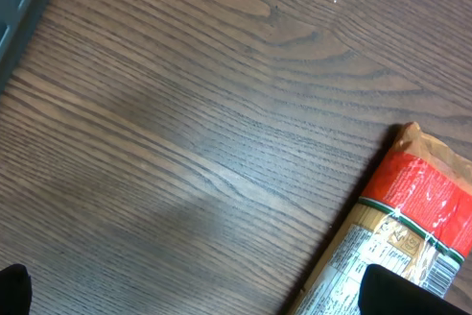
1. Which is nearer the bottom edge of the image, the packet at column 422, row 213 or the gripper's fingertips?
the gripper's fingertips
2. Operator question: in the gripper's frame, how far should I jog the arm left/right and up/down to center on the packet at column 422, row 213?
right: 15.4 cm, then down: 4.3 cm
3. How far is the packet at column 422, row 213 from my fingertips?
around 18.9 cm
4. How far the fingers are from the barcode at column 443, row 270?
around 20.7 cm
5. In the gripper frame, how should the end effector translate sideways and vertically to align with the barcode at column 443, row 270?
right: 17.1 cm, then down: 7.9 cm
